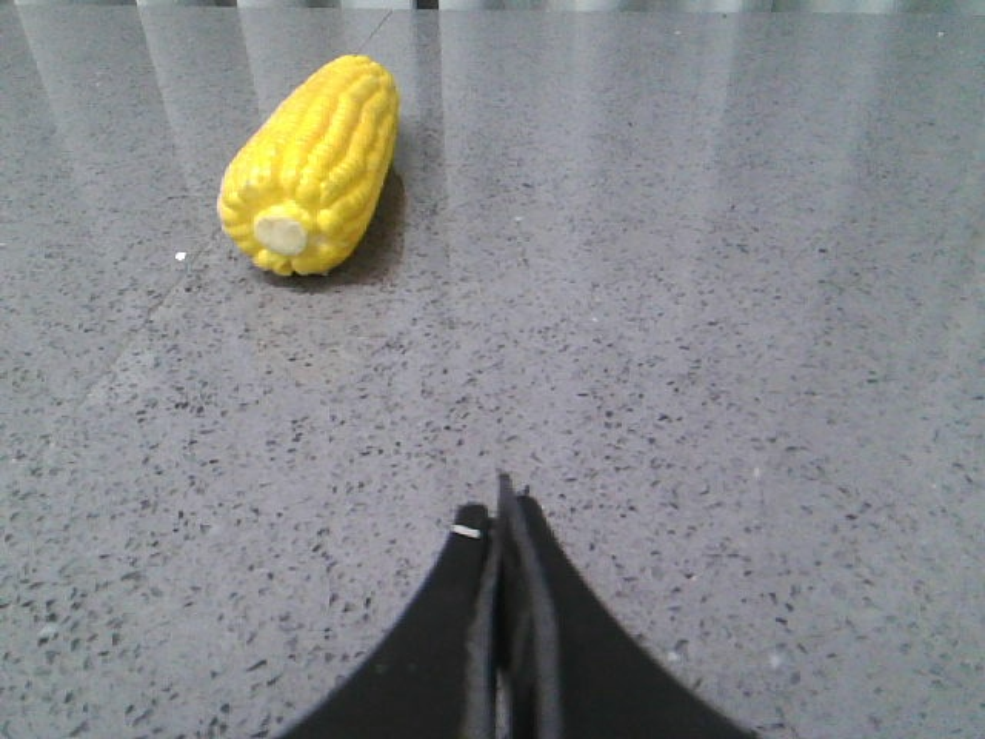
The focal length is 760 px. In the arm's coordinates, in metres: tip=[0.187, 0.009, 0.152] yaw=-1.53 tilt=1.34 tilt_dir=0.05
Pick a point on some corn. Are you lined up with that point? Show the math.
Corn: pixel (316, 160)
Going straight down, the gripper lands at: (517, 722)
Gap right in the picture ~ -0.060 m
Gap up in the picture ~ 0.168 m
Picture right, in the arm's axes = (cos(yaw), sin(yaw)) = (cos(-1.53), sin(-1.53)) = (0.041, -0.999)
Picture up, in the arm's axes = (-sin(yaw), cos(yaw)) = (0.999, 0.041)
Move = gap right * picture right + gap up * picture up = -0.060 * (0.041, -0.999) + 0.168 * (0.999, 0.041) = (0.165, 0.067) m
Goal = tip + move = (0.187, 0.009) + (0.165, 0.067) = (0.352, 0.076) m
Length of the move = sqrt(0.165**2 + 0.067**2) = 0.178 m
Lined up (within 0.02 m)? 0.178 >= 0.02, so no
